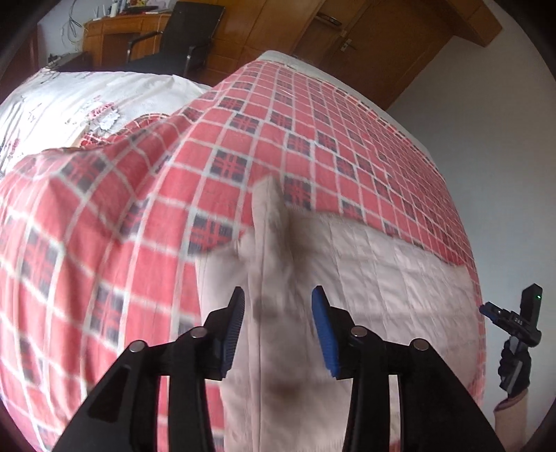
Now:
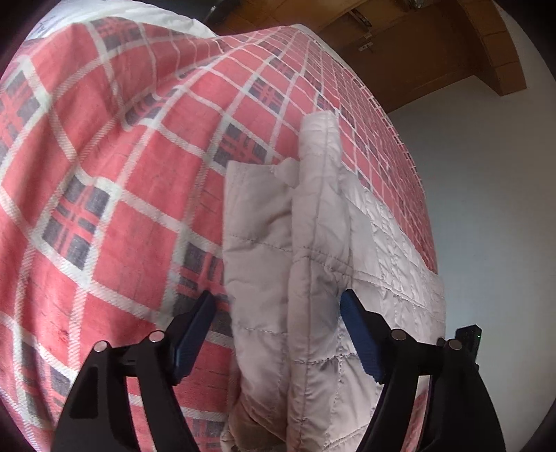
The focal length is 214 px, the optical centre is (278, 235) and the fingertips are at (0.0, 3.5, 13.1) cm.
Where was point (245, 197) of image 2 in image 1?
[208, 284]
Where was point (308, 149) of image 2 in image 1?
[256, 222]
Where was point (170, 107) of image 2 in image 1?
[146, 219]
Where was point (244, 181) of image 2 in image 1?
[206, 272]
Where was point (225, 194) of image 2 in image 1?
[197, 282]
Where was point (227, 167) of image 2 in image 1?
[195, 261]
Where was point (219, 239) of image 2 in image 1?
[199, 314]
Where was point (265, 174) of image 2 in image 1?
[222, 259]
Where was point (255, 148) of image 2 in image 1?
[221, 230]
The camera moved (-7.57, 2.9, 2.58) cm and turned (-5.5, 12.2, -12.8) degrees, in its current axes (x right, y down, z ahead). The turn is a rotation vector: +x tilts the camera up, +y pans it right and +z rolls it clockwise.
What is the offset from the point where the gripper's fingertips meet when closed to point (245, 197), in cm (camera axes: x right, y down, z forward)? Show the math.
Same point in image 1: (208, 284)
Lens distortion: small
Without the rotation = (208, 284) rotated by (5.5, -12.2, 12.8) degrees = (147, 243)
Shift in x = 147 - 245 = -98 px
Pixels from centre = 147 - 278 = -131 px
Depth = (focal length * move right - pixels from centre * move ahead) / shift = (214 * (-7.57) - (-131) * 2.58) / (-98) = (-1619.98 - (-337.98)) / (-98) = -1282 / (-98) = 13.1 cm
Right of the camera = (x - centre x) * depth / focal length = (245 - 278) * 13.1 / 214 = -2.0 cm
Down from the camera = (y - centre y) * depth / focal length = (197 - 235) * 13.1 / 214 = -2.3 cm
From the fingertips = (right, down, depth) - fingertips = (-2.0, -2.3, 13.1) - (0.0, 3.5, 13.1) = (-2.0, -5.8, 0.0) cm
Between the fingers? no
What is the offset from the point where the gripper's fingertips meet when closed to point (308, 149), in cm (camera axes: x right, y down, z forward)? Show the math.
Same point in image 1: (256, 222)
Lens distortion: small
Without the rotation = (256, 222) rotated by (5.5, -12.2, 12.8) degrees = (214, 190)
Shift in x = 214 - 308 = -94 px
Pixels from centre = 214 - 278 = -64 px
Depth = (focal length * move right - pixels from centre * move ahead) / shift = (214 * (-7.57) - (-64) * 2.58) / (-94) = (-1619.98 - (-165.12)) / (-94) = -1454.86 / (-94) = 15.5 cm
Right of the camera ~ 2.3 cm
Down from the camera ~ -6.7 cm
From the fingertips = (right, down, depth) - fingertips = (2.3, -6.7, 15.5) - (0.0, 3.5, 13.1) = (2.3, -10.2, 2.4) cm
Between the fingers? no
